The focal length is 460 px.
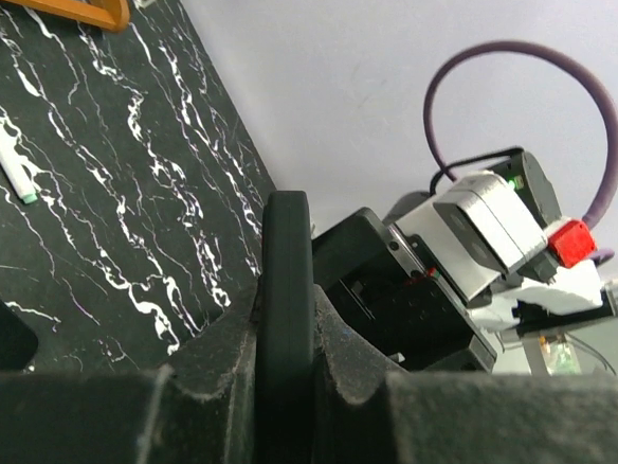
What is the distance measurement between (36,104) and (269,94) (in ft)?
1.346

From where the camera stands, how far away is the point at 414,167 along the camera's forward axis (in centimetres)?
76.0

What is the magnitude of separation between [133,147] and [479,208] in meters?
0.412

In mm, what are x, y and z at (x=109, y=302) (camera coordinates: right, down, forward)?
(-187, 66, 422)

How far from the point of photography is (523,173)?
27.2 centimetres

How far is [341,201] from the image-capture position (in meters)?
0.823

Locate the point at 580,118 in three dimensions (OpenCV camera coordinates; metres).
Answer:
(0.386, -0.162, 0.659)

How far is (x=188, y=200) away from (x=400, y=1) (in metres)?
0.403

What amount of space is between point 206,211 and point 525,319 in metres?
0.418

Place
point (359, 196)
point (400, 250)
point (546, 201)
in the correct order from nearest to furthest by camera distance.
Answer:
point (400, 250) → point (546, 201) → point (359, 196)

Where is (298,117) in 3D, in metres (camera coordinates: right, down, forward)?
(-0.017, -0.191, 0.761)

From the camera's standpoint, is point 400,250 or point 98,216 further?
point 98,216

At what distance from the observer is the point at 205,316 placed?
21.21 inches

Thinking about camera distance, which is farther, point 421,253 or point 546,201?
point 546,201

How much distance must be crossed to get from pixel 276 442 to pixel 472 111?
0.690 m

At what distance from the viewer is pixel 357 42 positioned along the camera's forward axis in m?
0.682

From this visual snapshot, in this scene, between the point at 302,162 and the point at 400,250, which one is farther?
the point at 302,162

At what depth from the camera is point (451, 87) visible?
68.2 centimetres

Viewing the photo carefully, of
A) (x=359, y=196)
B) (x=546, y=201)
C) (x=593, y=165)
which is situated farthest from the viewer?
(x=359, y=196)

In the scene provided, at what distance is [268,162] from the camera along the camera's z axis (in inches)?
31.16

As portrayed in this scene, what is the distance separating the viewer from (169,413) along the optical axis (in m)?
0.034

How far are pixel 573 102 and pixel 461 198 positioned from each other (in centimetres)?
55.8

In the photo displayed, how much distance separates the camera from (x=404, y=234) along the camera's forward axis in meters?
0.259
